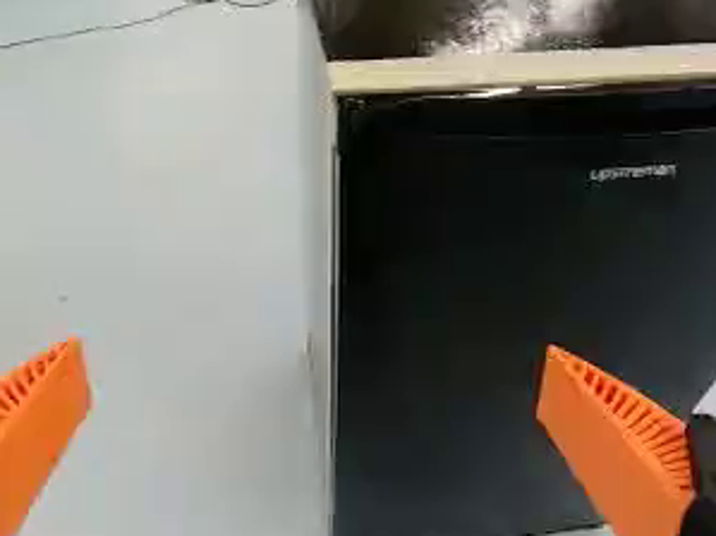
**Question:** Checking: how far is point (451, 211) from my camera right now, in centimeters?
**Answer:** 47.2 cm

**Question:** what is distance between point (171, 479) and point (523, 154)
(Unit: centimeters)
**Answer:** 85.9 cm

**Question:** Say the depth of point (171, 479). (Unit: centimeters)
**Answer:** 100.8 cm

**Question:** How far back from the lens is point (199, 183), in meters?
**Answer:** 1.683 m

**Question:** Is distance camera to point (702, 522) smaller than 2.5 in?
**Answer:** no

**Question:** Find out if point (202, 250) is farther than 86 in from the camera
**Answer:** no

